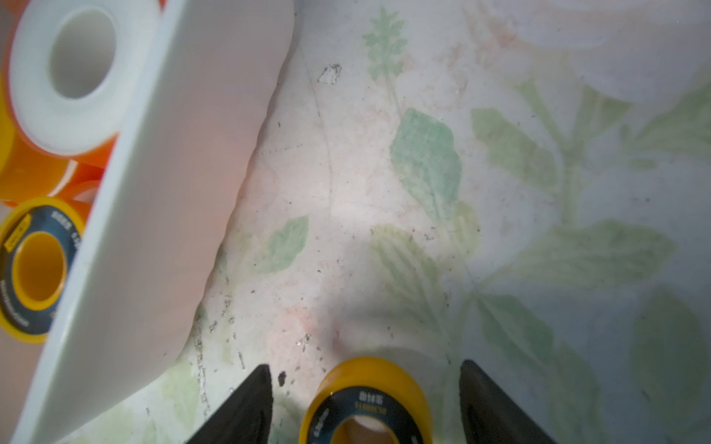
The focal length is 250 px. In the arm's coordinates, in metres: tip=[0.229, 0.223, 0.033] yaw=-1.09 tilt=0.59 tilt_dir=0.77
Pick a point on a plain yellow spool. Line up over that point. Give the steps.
Plain yellow spool: pixel (376, 373)
Going straight down, the gripper lands at: (360, 372)
Gap right in the image: about 0.006 m
Gap up in the image: about -0.002 m
Image right, in the arm's axes = (cos(yaw), sin(yaw)) = (cos(-1.09), sin(-1.09)) = (0.462, -0.887)
Image up, in the arm's axes = (-sin(yaw), cos(yaw)) = (0.887, 0.462)
Move = gap right * image right + gap up * image up = 0.006 * (0.462, -0.887) + (-0.002) * (0.887, 0.462) = (0.001, -0.006) m
Goal = tip + move = (0.229, 0.223) + (0.001, -0.006) = (0.230, 0.217) m
Distance to move = sqrt(0.001^2 + (-0.006)^2) = 0.006 m
Lined up already (within 0.02 m)? 0.006 < 0.02, so yes
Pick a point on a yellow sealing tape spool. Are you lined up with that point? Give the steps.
Yellow sealing tape spool: pixel (369, 406)
Going straight down, the gripper lands at: (360, 372)
Gap right in the image: about 0.004 m
Gap up in the image: about -0.009 m
Image right, in the arm's axes = (cos(yaw), sin(yaw)) = (cos(-1.09), sin(-1.09)) = (0.462, -0.887)
Image up, in the arm's axes = (-sin(yaw), cos(yaw)) = (0.887, 0.462)
Move = gap right * image right + gap up * image up = 0.004 * (0.462, -0.887) + (-0.009) * (0.887, 0.462) = (-0.006, -0.008) m
Goal = tip + move = (0.229, 0.223) + (-0.006, -0.008) = (0.223, 0.215) m
Distance to move = sqrt((-0.006)^2 + (-0.008)^2) = 0.010 m
Lined up (within 0.02 m)? 0.010 < 0.02, so yes
